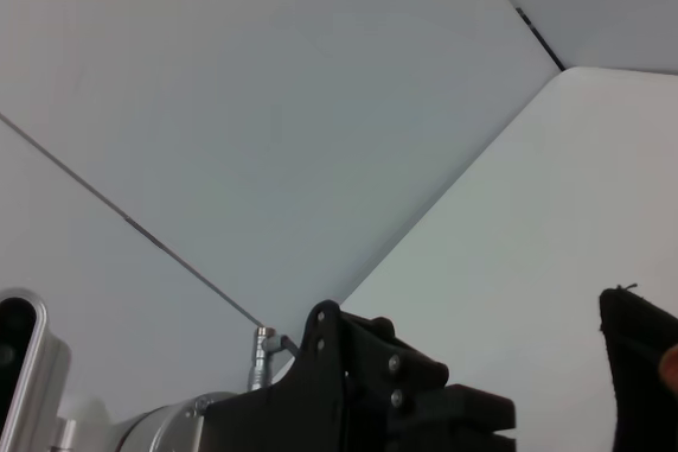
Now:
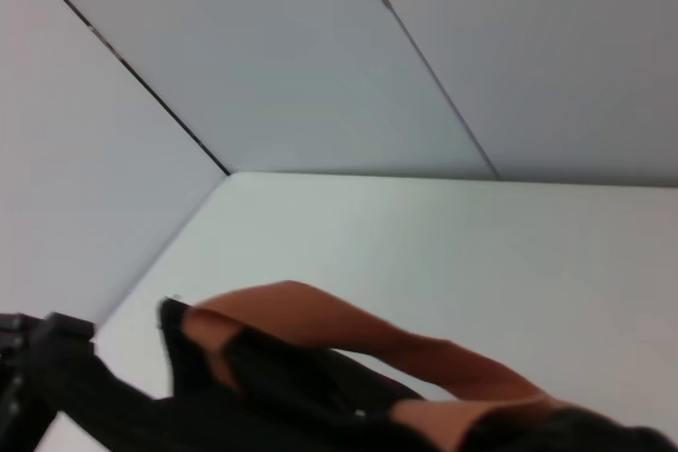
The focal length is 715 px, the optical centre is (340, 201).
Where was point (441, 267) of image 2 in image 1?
out of view
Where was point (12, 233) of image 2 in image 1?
[321, 124]
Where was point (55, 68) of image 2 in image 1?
out of view
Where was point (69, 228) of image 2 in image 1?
[376, 121]
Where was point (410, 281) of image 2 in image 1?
out of view
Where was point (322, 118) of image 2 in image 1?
out of view
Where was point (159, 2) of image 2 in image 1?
out of view
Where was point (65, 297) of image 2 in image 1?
[369, 195]
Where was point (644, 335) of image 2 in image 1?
out of view
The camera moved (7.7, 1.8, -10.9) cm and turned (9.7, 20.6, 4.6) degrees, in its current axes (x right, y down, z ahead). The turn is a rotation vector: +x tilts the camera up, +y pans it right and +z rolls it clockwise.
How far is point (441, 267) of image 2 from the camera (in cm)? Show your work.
Same point in image 1: out of view, so can't triangulate
Depth ≈ 51.2 cm
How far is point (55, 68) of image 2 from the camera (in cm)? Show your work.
Same point in image 1: out of view, so can't triangulate
Depth ≈ 75.4 cm
